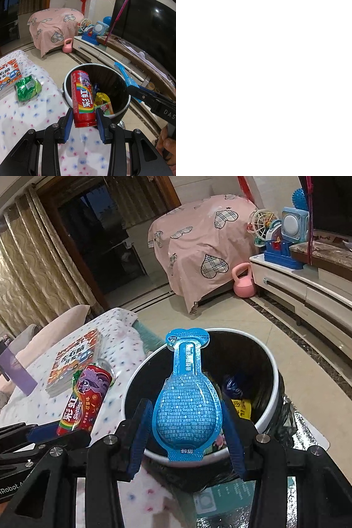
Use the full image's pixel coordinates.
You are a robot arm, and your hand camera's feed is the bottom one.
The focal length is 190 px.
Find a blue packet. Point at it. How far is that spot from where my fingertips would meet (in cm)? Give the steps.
Where the fingertips would meet: at (185, 406), depth ≈ 12.9 cm
Blue packet: at (187, 408), depth ≈ 10.3 cm
Forward = object depth - fingertip depth = 10.3 - 12.9 = -2.6 cm
Right of the fingertips ≈ 0.1 cm
Down from the fingertips ≈ -0.6 cm
Straight-line distance = √(forward² + right² + down²) = √((-2.6)² + 0.1² + (-0.6)²) = 2.7 cm
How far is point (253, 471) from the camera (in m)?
0.06
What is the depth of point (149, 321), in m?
1.65
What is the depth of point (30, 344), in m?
1.58
